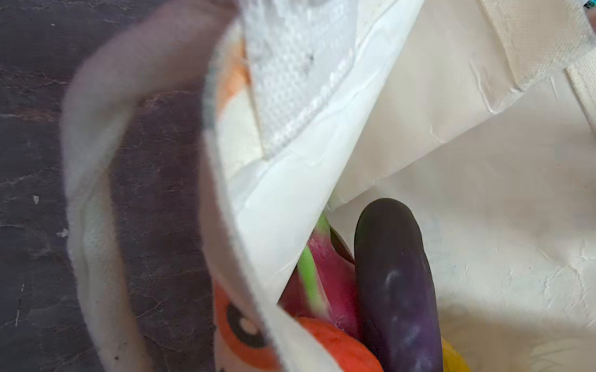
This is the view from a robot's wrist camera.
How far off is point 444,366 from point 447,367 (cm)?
0.2
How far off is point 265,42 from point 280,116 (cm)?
1.4
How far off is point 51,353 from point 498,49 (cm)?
30.2
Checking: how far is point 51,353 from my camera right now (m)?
0.263
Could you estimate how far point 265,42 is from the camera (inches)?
2.7
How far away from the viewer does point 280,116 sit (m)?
0.079
